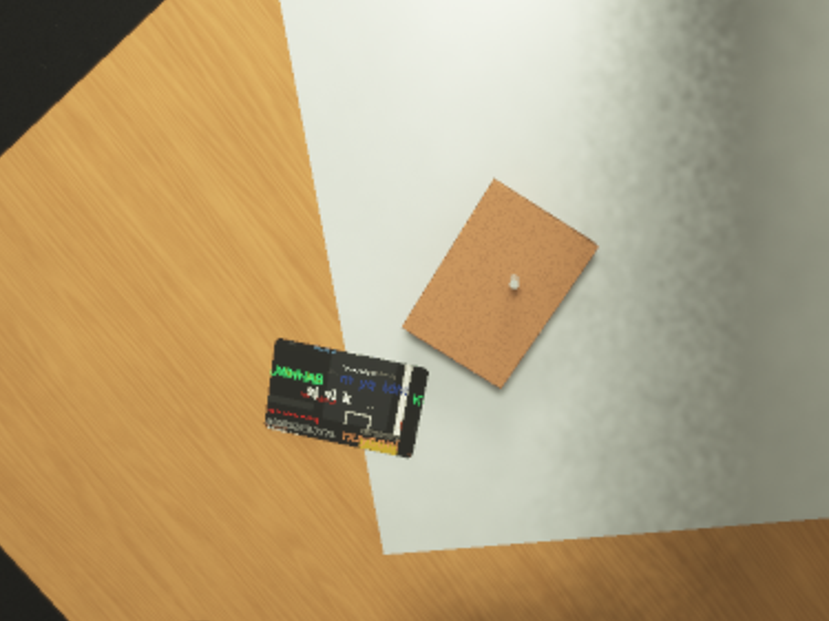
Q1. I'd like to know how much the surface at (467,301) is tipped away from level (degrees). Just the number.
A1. 0

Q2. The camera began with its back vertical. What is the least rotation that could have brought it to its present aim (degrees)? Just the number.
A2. 76

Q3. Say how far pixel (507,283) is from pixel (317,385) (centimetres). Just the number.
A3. 12.1

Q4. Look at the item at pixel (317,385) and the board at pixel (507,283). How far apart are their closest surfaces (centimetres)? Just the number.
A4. 1.8

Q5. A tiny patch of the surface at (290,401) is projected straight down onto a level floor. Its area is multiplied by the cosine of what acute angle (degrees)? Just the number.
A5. 0

